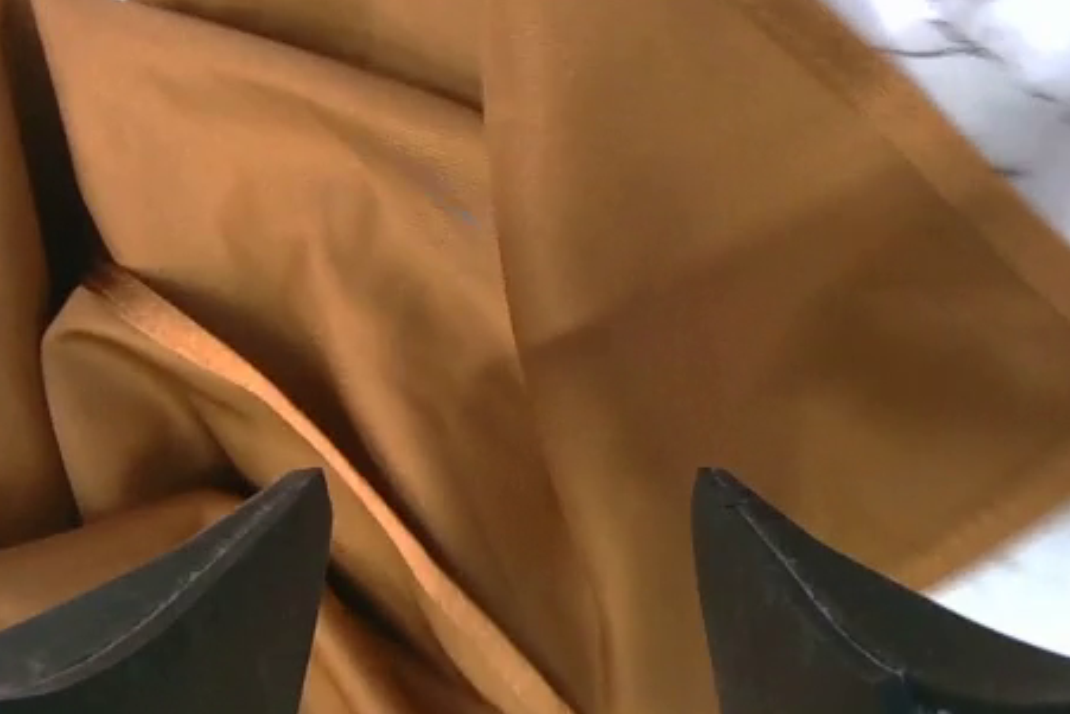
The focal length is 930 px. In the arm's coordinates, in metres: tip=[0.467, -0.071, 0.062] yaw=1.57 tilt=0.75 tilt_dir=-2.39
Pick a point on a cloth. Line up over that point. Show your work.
Cloth: at (468, 186)
Spot straight below the gripper: (577, 440)
Gap right in the image ≈ -0.029 m
Gap up in the image ≈ 0.041 m
Image right, in the arm's axes = (cos(yaw), sin(yaw)) = (cos(1.57), sin(1.57)) = (0.001, 1.000)
Image up, in the arm's axes = (-sin(yaw), cos(yaw)) = (-1.000, 0.001)
Move = gap right · image right + gap up · image up = -0.029 · (0.001, 1.000) + 0.041 · (-1.000, 0.001) = (-0.041, -0.029) m
Goal = tip + move = (0.467, -0.071) + (-0.041, -0.029) = (0.426, -0.100) m
Length of the move = √((-0.041)² + (-0.029)²) = 0.050 m
Already lined up (within 0.02 m)? 0.050 ≥ 0.02, so no
